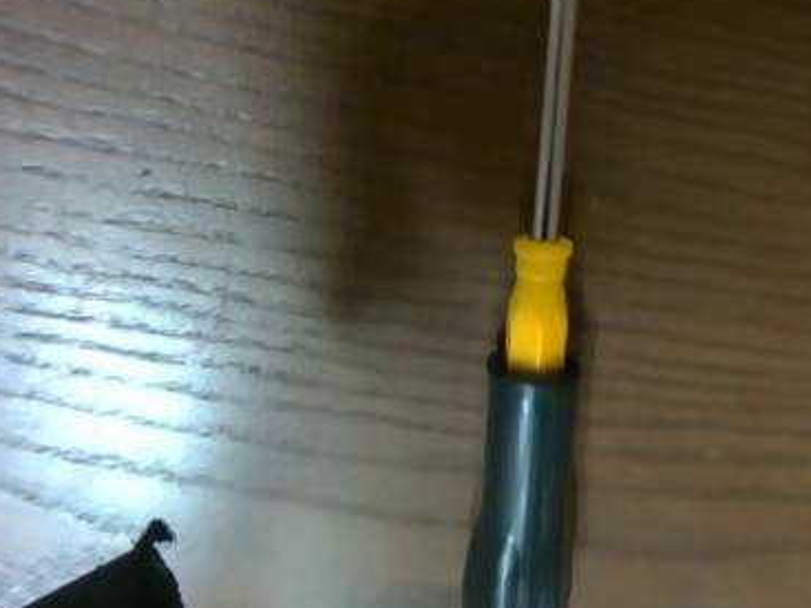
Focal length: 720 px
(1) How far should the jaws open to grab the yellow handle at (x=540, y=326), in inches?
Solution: About 0.4 in.
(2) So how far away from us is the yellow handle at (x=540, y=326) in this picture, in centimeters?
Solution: About 12.9 cm.
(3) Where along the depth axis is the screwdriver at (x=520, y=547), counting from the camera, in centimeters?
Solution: About 14.3 cm.
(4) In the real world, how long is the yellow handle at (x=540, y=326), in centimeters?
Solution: About 2.3 cm.
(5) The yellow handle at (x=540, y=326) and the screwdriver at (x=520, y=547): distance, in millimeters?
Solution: About 46 mm.
